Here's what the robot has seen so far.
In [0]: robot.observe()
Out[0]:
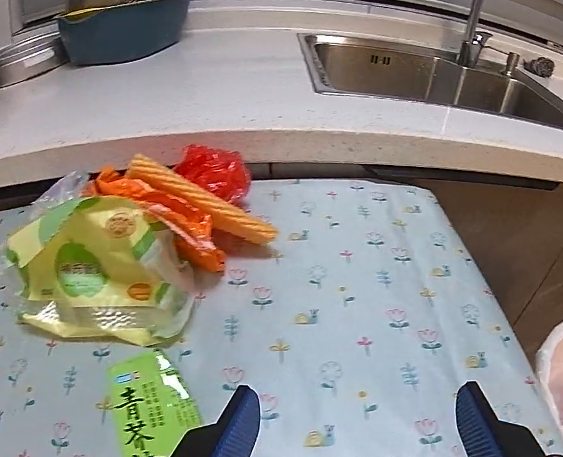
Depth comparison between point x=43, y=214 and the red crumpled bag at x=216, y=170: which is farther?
red crumpled bag at x=216, y=170

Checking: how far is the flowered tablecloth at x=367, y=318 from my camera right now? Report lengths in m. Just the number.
0.296

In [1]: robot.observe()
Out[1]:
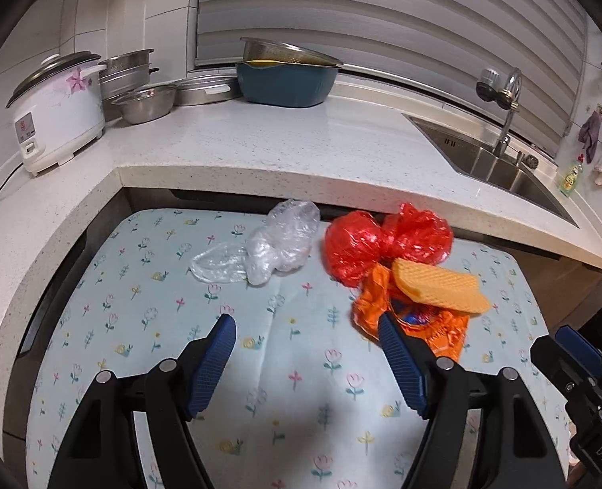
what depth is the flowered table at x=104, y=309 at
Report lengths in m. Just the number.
0.204

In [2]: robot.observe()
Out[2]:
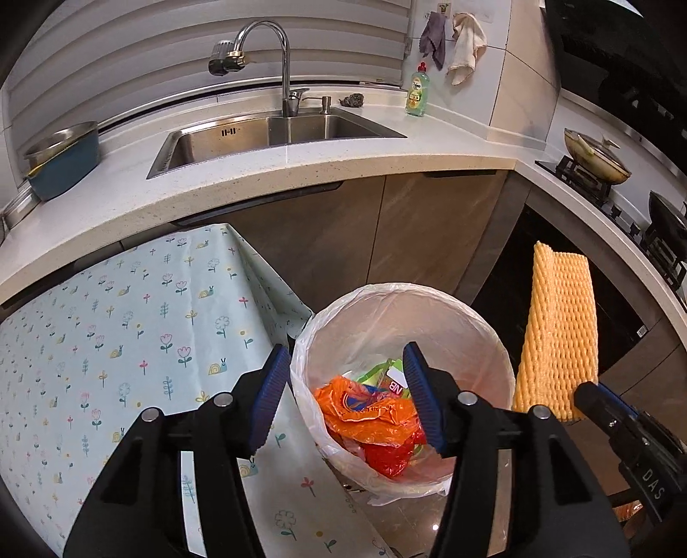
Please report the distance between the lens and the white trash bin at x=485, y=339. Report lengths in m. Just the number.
0.290

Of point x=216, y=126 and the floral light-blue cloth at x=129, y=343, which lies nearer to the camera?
floral light-blue cloth at x=129, y=343

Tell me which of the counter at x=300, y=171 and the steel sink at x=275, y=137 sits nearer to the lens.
counter

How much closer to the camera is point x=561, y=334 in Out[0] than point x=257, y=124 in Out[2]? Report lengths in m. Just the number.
0.402

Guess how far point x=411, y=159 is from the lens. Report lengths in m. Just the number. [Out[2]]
0.472

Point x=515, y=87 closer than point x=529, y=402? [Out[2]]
No.

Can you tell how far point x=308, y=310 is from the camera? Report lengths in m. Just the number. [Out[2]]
0.556

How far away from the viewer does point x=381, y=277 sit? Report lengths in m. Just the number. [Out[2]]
0.734

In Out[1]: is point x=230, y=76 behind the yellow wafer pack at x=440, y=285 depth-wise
Yes.

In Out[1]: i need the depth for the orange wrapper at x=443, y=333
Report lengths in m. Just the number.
0.195

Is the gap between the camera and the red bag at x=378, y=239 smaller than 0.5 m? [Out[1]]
Yes.

